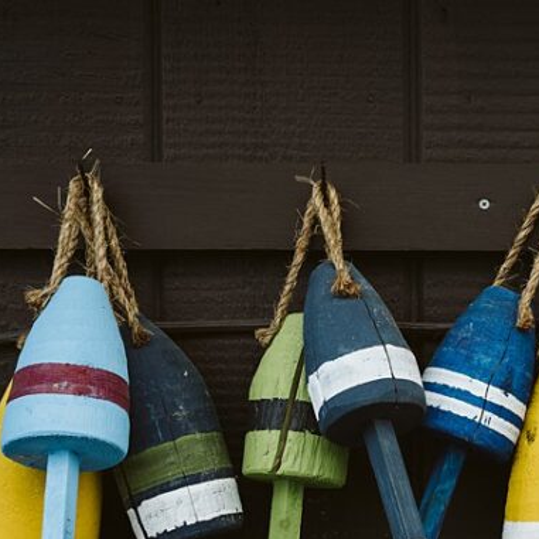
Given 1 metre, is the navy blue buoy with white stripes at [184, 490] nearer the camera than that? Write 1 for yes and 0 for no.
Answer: 0
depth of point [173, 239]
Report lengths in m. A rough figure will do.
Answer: 1.6 metres.
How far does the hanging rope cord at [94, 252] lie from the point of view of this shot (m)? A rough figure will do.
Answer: Roughly 1.5 metres from the viewpoint.
